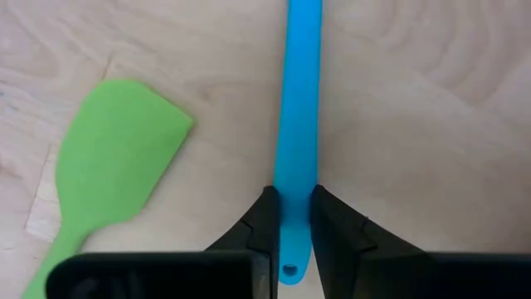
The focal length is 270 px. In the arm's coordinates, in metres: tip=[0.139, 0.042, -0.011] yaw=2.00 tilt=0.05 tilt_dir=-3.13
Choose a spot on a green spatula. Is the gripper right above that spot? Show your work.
Green spatula: at (129, 128)
Spot straight below the gripper: (292, 196)
Gap right in the picture: about -0.061 m
Gap up in the picture: about 0.029 m
Picture right, in the arm's axes = (cos(yaw), sin(yaw)) = (cos(2.00), sin(2.00)) = (-0.416, 0.909)
Picture up, in the arm's axes = (-sin(yaw), cos(yaw)) = (-0.909, -0.416)
Move = gap right * picture right + gap up * picture up = -0.061 * (-0.416, 0.909) + 0.029 * (-0.909, -0.416) = (-0.001, -0.068) m
New position = tip + move = (0.139, 0.042) + (-0.001, -0.068) = (0.138, -0.026) m
Distance to move = sqrt((-0.001)^2 + (-0.068)^2) = 0.068 m
Lined up (within 0.02 m)? 0.068 >= 0.02, so no
